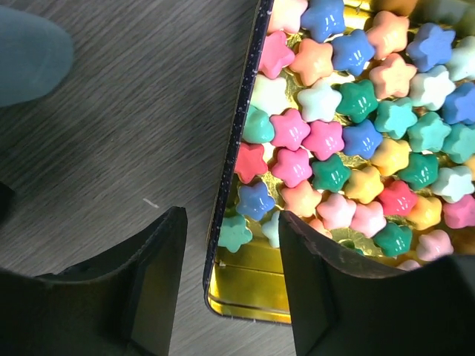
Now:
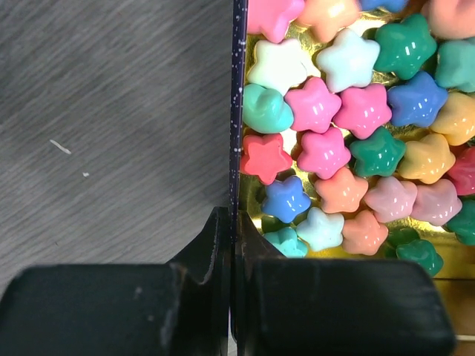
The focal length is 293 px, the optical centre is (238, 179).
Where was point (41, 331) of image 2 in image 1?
on the gripper
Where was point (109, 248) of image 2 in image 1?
[184, 282]
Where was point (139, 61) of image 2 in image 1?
[215, 136]
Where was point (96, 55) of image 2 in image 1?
[183, 134]
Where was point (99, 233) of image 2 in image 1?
hidden
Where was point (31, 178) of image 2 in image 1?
[124, 229]
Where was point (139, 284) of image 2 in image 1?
on the gripper
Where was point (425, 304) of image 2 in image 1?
on the gripper
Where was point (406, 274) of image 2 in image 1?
on the gripper
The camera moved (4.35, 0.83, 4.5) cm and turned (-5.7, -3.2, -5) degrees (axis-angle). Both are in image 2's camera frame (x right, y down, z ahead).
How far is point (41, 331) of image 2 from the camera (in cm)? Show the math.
Match in image 1: it moves with the camera, so can't triangulate
Depth by eye ≈ 2.9 cm
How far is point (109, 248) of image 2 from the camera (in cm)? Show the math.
Match in image 1: (184, 282)
Lens distortion: small
With the camera's turn undone = (184, 282) rotated by (5.7, 3.2, 5) degrees = (195, 245)
Disparity in x = 195 − 109 = 86 px
Pixels from centre = 195 − 238 = -43 px
Depth = (focal length × move right − pixels from centre × move ahead) ÷ disparity = (293 × 4.35 − (-43) × 4.5) ÷ 86 = (1274.55 − (-193.5)) ÷ 86 = 1468.05 ÷ 86 = 17.1 cm
